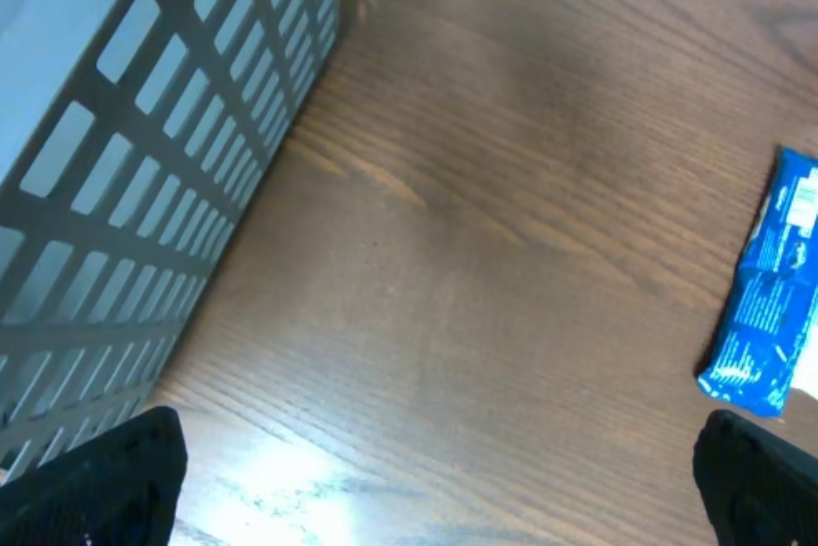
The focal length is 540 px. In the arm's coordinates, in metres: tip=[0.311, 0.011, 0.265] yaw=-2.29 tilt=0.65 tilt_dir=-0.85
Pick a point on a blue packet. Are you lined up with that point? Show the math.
Blue packet: pixel (744, 379)
Where the gripper would land, going straight down: (393, 375)
Error right in the picture ≈ 0.237 m
Error up in the picture ≈ -0.002 m
Picture right, in the arm's axes = (cos(yaw), sin(yaw)) = (cos(-2.29), sin(-2.29)) = (-0.659, -0.752)
Picture up, in the arm's axes = (-sin(yaw), cos(yaw)) = (0.752, -0.659)
Move = error right × picture right + error up × picture up = 0.237 × (-0.659, -0.752) + (-0.002) × (0.752, -0.659) = (-0.158, -0.177) m
Target = tip + move = (0.311, 0.011) + (-0.158, -0.177) = (0.153, -0.166) m
Distance to move = √((-0.158)² + (-0.177)²) = 0.237 m
Lined up (within 0.02 m)? 0.237 ≥ 0.02, so no
